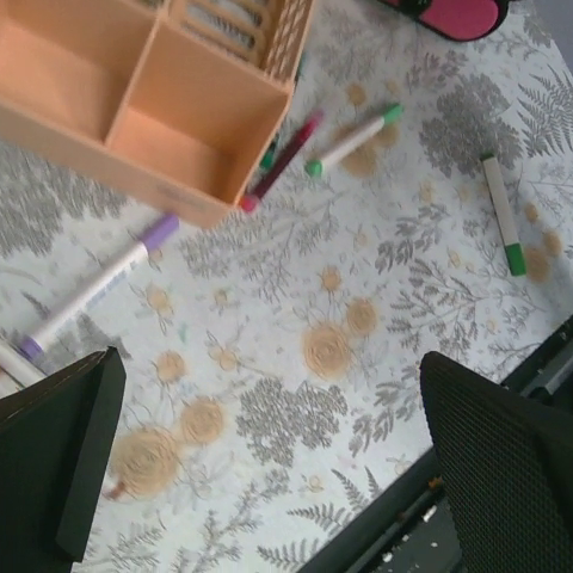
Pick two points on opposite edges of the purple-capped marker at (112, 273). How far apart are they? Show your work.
Actual span: about 12.2 cm
Edge pixels: (24, 353), (175, 216)
Apparent span = sqrt((175 - 24)^2 + (353 - 216)^2) = 204 px
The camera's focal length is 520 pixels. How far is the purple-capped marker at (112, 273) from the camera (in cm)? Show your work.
Distance = focal length * actual span / apparent span = 520 * 12.2 / 204 = 31.1 cm
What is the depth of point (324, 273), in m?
0.388
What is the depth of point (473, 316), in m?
0.448
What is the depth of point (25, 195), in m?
0.305
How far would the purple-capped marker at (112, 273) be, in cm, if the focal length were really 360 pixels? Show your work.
Distance = focal length * actual span / apparent span = 360 * 12.2 / 204 = 21.5 cm
